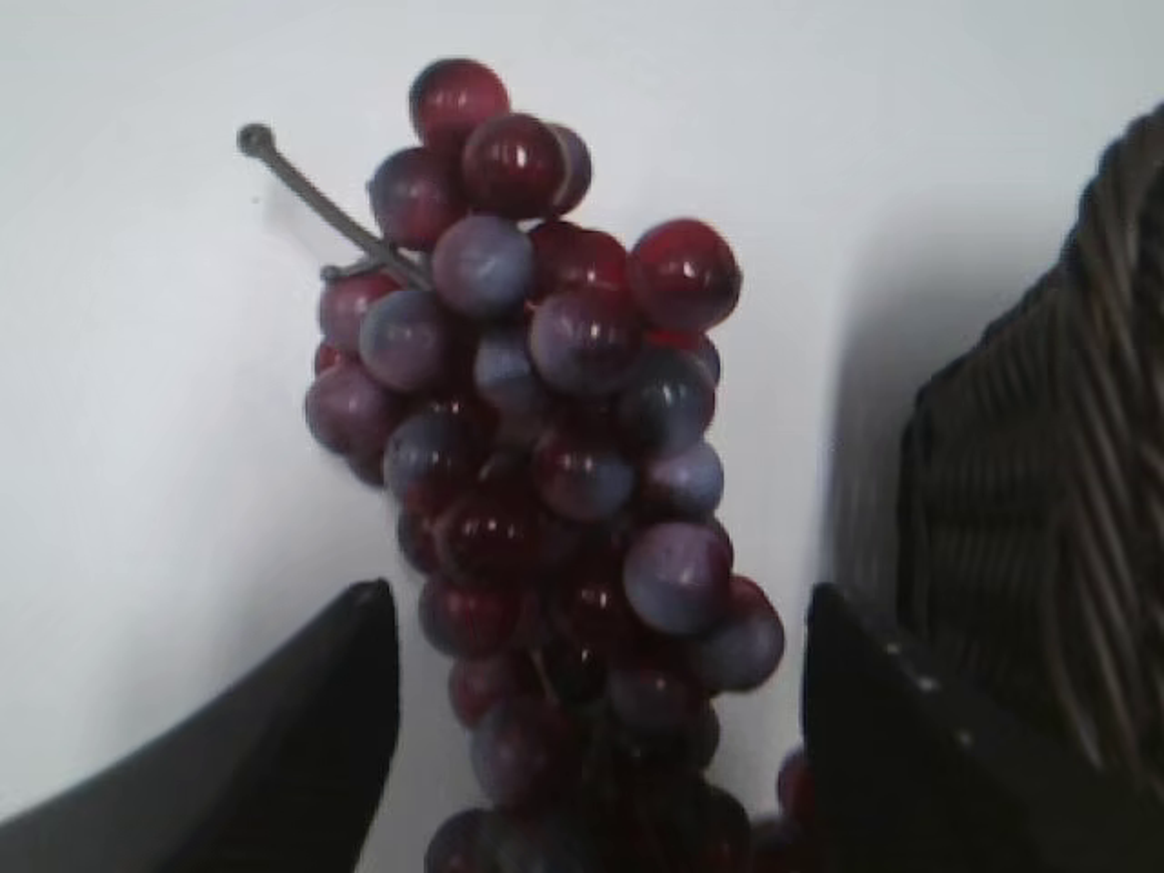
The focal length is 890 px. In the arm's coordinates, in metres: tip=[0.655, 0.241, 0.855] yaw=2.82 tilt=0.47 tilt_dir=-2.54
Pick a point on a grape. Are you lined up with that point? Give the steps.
Grape: pixel (544, 491)
Where the gripper would land: (532, 594)
Offset right in the picture ≈ 0.000 m
Offset up in the picture ≈ 0.019 m
Picture right, in the arm's axes = (cos(yaw), sin(yaw)) = (cos(2.82), sin(2.82)) = (-0.949, 0.316)
Picture up, in the arm's axes = (-sin(yaw), cos(yaw)) = (-0.316, -0.949)
Move = offset right * picture right + offset up * picture up = 0.000 * (-0.949, 0.316) + 0.019 * (-0.316, -0.949) = (-0.006, -0.018) m
Goal = tip + move = (0.655, 0.241) + (-0.006, -0.018) = (0.649, 0.223) m
Distance to move = sqrt((-0.006)^2 + (-0.018)^2) = 0.019 m
Lined up (within 0.02 m)? 0.019 < 0.02, so yes
